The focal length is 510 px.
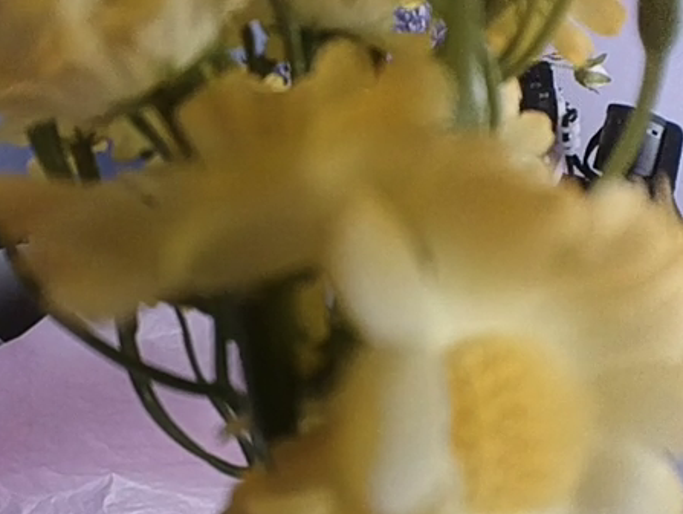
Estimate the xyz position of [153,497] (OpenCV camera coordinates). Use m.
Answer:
(-0.124, 0.158, 0.298)

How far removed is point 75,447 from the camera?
0.256 meters

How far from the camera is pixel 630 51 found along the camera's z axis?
0.544 meters

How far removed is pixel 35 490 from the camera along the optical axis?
0.254m

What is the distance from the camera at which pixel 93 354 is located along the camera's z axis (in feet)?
0.722

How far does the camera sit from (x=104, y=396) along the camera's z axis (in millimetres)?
241

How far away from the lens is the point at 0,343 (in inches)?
7.94

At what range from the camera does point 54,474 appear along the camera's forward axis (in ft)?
0.853

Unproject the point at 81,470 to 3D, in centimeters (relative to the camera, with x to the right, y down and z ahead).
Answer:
(-16.1, 12.9, 27.0)

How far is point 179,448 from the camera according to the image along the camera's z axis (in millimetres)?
292

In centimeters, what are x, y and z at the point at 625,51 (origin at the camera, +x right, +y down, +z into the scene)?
(35.4, -26.4, 54.8)

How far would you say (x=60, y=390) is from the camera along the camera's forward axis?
0.733ft

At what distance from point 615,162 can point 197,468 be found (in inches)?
15.16
